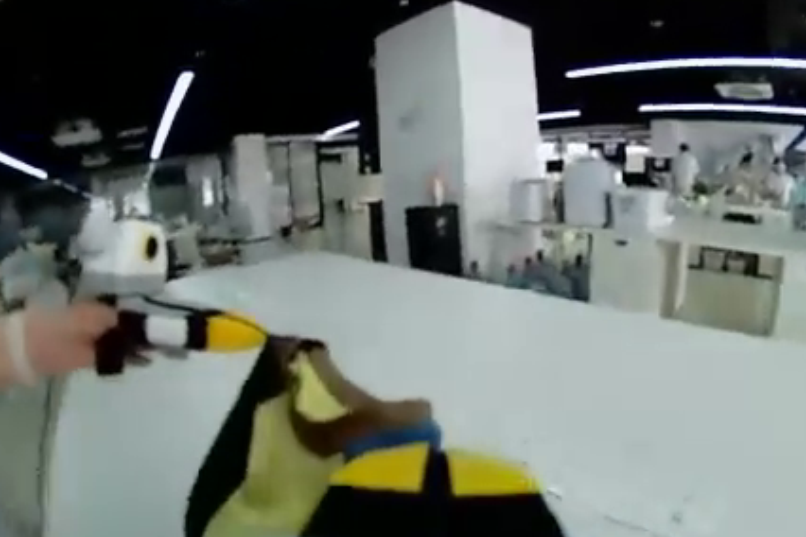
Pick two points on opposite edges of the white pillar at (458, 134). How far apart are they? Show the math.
Physical size ≈ 140.0 cm
Opposite edges: (380, 139), (537, 131)
Size in pixels = √((537 − 380)² + (139 − 131)²) = 157 px
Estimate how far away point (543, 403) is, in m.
0.567
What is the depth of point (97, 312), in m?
0.261
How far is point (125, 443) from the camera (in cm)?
44.0
